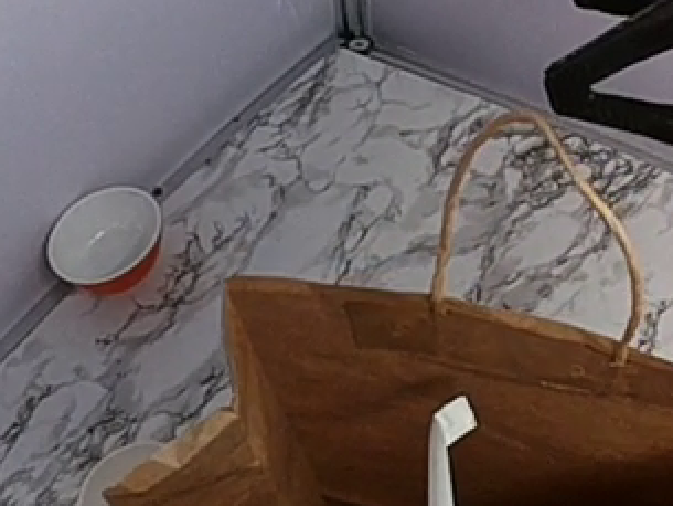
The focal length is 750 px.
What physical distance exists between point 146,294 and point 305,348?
409mm

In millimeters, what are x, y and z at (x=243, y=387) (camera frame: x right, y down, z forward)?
(-37, 53, 293)

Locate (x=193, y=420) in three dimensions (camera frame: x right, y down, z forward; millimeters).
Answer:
(-123, 141, 616)

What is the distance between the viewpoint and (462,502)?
42.8 cm

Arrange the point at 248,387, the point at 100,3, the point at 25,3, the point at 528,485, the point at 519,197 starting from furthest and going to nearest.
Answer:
the point at 519,197 > the point at 100,3 > the point at 25,3 > the point at 528,485 > the point at 248,387

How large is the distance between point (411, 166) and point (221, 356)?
0.905 feet

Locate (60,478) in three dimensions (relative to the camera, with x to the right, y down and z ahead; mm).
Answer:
(-241, 192, 597)

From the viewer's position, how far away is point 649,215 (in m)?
0.678

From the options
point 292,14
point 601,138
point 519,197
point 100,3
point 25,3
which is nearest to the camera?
point 25,3

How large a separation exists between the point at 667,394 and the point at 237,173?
58.9 centimetres

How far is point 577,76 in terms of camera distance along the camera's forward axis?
0.226 metres

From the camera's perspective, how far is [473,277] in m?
0.665

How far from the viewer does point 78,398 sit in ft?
2.115

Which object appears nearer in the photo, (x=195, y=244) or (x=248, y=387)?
(x=248, y=387)

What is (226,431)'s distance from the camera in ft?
0.901

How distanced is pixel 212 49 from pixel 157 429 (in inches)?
16.03

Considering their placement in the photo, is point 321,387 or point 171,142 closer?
point 321,387

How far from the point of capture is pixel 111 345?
2.214ft

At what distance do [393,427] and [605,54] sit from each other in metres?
0.234

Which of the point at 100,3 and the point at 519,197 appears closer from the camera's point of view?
the point at 100,3

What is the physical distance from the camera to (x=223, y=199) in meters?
0.772

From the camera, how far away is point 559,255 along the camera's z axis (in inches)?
26.19

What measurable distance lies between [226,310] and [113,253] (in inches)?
17.81
